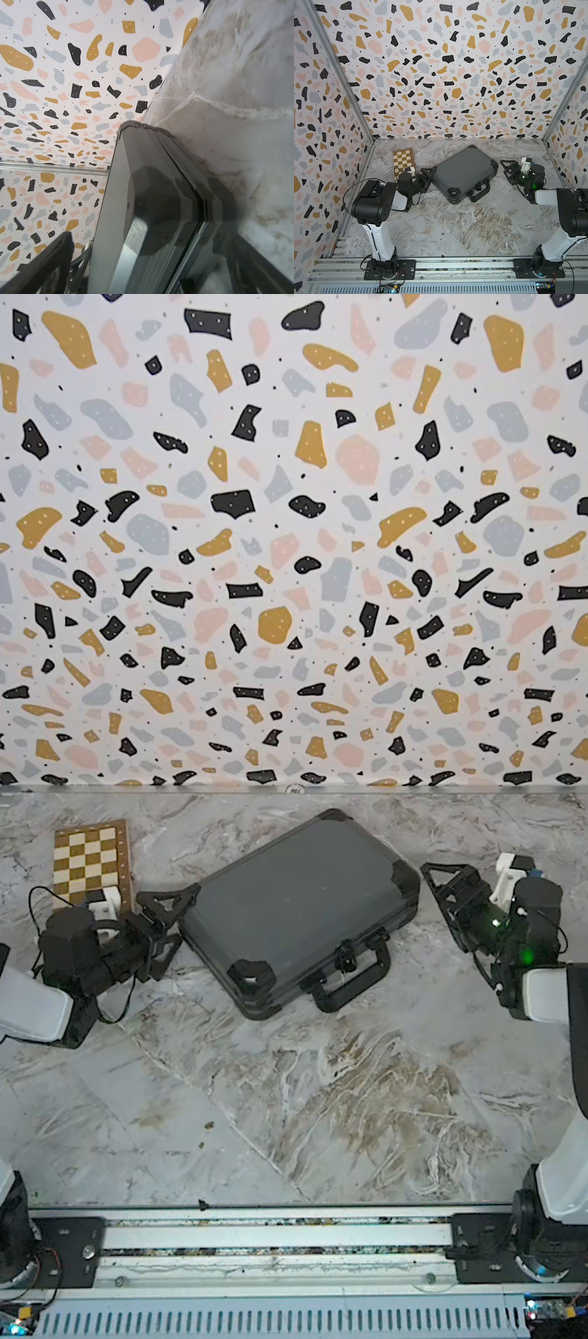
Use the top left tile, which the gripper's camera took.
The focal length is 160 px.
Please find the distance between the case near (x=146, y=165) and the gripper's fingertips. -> 7.3 centimeters
